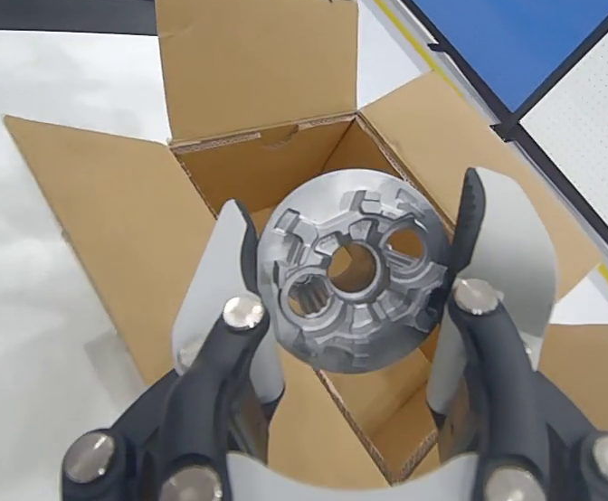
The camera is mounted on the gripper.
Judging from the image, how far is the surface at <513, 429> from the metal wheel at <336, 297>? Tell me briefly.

Straight line: 58 millimetres.

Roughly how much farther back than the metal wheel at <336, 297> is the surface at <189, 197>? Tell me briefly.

That's about 218 millimetres.

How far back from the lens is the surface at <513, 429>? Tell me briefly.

That's 65 millimetres.

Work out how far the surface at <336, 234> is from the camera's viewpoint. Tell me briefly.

117 millimetres or so.

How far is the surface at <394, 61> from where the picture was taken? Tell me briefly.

Maybe 2146 millimetres.

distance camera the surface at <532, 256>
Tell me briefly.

Roughly 91 millimetres.

